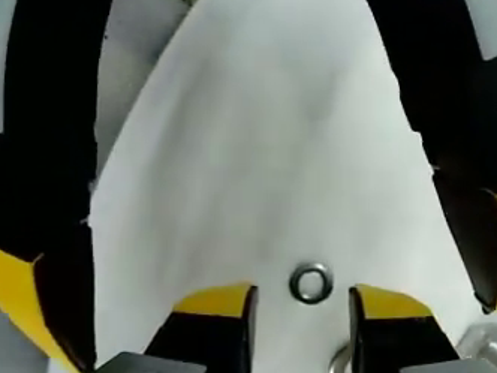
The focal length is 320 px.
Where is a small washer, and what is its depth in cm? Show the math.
Pixel: (306, 270)
Opposite edges: (289, 283), (333, 283)
Size in the image = 333 − 289 = 44 px
Physical size ≈ 1.9 cm
Distance from the camera = focal length × physical size / size in the image = 320 × 1.9 / 44 = 13.8 cm
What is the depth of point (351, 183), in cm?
14.2
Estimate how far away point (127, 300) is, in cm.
12.9
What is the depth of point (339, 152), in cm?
14.6
